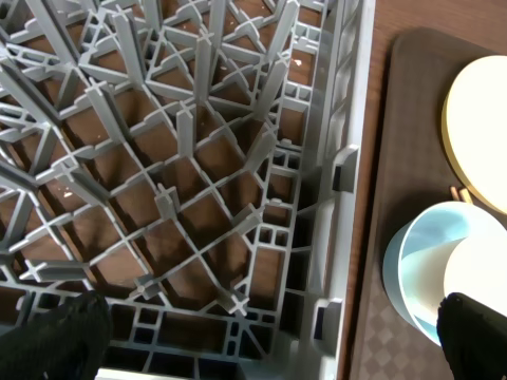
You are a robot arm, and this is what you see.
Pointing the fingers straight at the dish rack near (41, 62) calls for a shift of nineteen centimetres left and four centimetres up.
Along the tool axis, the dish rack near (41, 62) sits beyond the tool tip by twenty-two centimetres.
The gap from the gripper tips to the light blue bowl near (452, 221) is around twenty-six centimetres.
